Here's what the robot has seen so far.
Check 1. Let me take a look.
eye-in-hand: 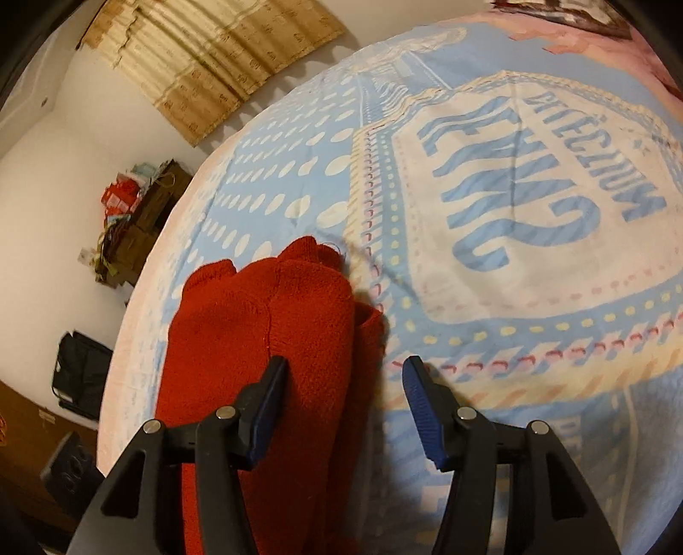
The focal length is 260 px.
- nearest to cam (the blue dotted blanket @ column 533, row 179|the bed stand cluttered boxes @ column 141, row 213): blue dotted blanket
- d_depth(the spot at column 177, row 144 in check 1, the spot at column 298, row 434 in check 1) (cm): 156.8
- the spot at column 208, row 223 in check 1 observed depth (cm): 40.2
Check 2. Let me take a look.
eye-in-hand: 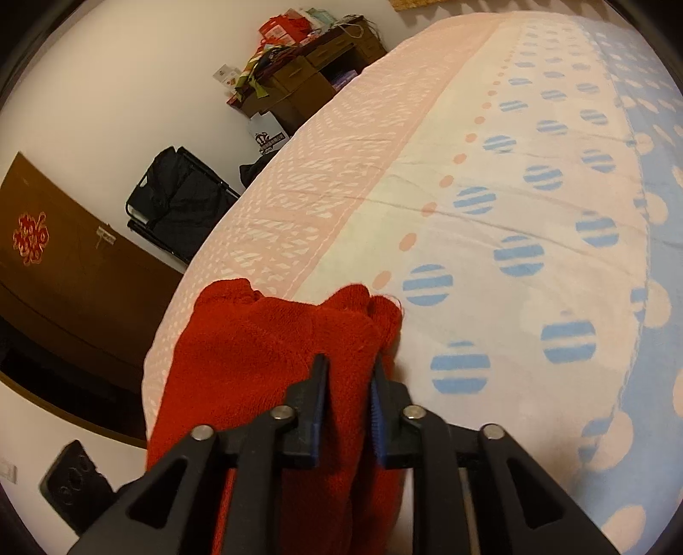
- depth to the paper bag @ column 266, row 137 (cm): 152.5
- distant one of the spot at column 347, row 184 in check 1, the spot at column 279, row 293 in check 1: spot at column 347, row 184 in check 1
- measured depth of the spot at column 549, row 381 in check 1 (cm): 7.4
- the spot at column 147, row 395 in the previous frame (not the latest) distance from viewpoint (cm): 26.3
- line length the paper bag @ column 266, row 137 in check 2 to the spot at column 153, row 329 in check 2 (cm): 152.0
